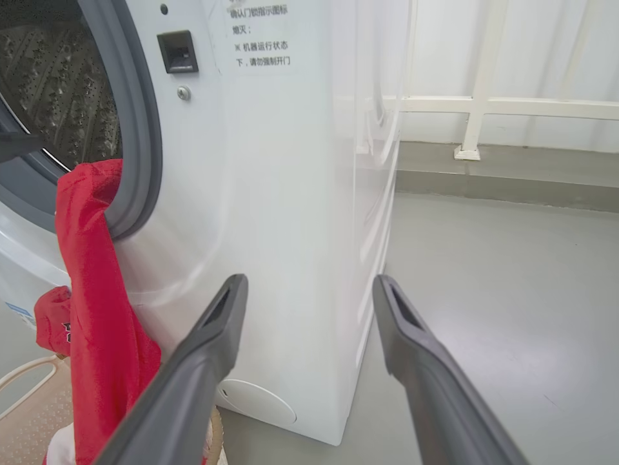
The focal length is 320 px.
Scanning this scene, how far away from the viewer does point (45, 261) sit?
0.373 meters

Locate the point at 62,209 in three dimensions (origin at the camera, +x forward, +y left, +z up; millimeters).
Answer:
(278, 230, 21)

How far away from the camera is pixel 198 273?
10.30 inches

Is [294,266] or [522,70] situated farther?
[522,70]

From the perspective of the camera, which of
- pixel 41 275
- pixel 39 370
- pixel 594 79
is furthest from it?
pixel 594 79

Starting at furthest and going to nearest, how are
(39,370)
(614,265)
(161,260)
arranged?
1. (614,265)
2. (39,370)
3. (161,260)

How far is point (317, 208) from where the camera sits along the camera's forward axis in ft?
0.594

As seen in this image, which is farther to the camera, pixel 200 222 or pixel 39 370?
pixel 39 370

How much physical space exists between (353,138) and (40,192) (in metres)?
0.376

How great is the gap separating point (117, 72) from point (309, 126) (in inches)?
5.28

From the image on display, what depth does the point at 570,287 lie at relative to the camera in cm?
61.1

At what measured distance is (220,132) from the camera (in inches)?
7.43

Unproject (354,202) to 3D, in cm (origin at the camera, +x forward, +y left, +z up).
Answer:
(22.9, -3.2, 2.1)

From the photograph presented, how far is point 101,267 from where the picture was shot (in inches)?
10.94

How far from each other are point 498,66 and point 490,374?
2.584ft

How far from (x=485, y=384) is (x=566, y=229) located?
0.519 meters

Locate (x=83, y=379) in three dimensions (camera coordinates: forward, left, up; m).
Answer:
(0.291, 0.220, -0.143)

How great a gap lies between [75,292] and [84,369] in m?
0.078

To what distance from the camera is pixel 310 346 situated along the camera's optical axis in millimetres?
258

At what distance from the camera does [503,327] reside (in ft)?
1.793

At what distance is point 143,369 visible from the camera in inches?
13.19

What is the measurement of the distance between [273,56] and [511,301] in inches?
24.97
